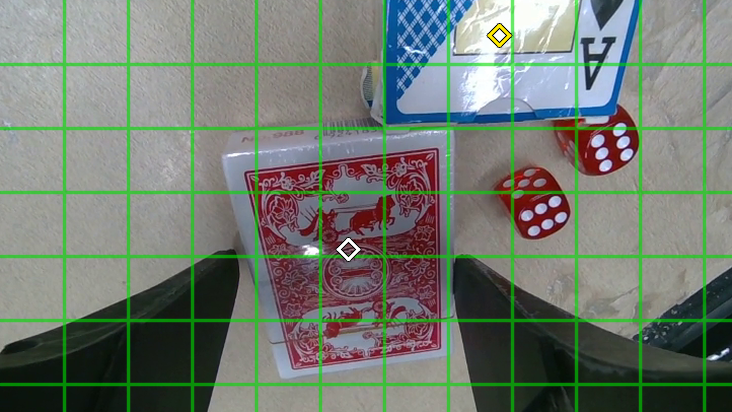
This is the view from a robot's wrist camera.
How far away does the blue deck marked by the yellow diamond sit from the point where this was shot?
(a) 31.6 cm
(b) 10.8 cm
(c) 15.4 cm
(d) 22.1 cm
(b) 10.8 cm
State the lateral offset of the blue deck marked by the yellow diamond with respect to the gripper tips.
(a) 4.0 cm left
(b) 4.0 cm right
(b) 4.0 cm right
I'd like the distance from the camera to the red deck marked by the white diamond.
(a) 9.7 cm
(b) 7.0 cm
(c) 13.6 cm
(c) 13.6 cm
